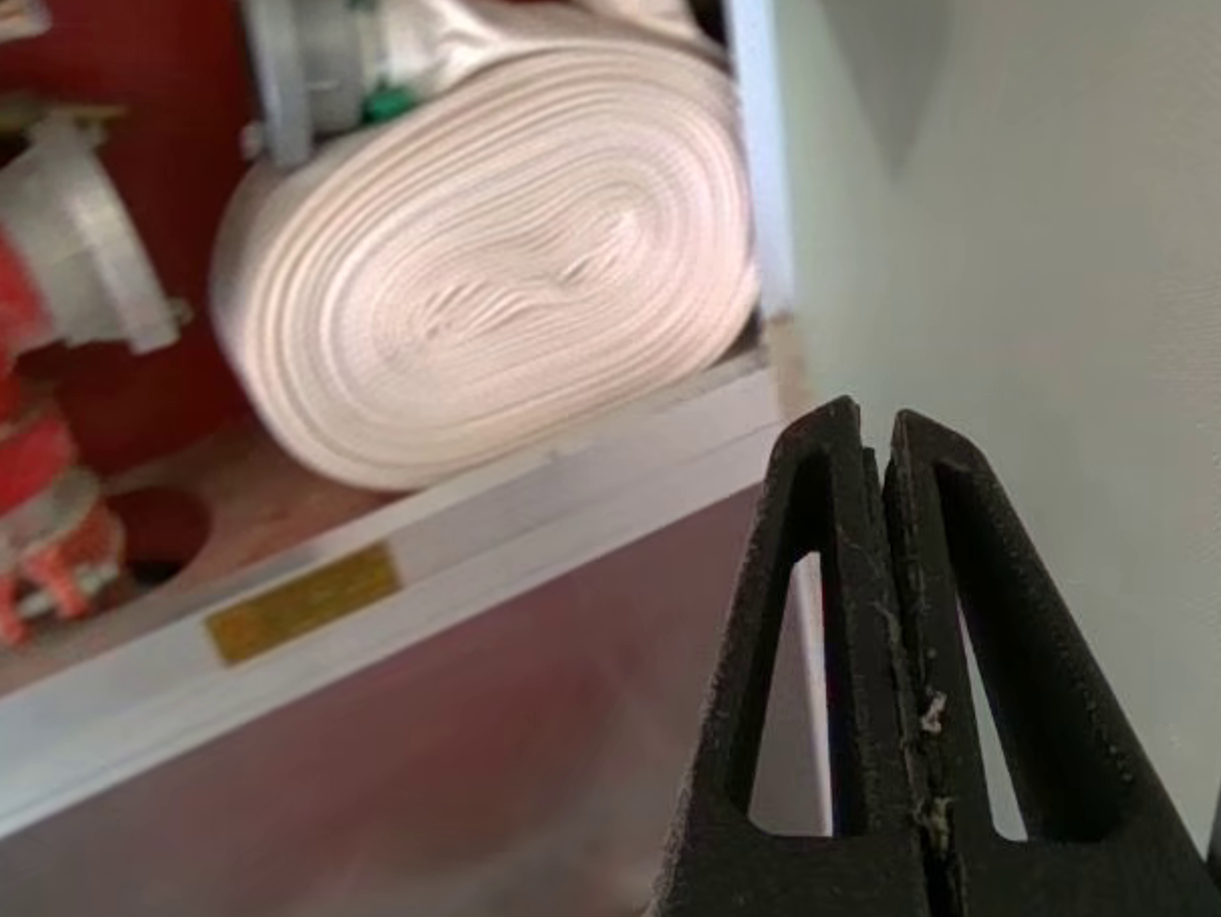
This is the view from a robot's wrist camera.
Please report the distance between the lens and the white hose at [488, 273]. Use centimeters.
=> 64.8
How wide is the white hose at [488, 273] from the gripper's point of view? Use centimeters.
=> 26.3
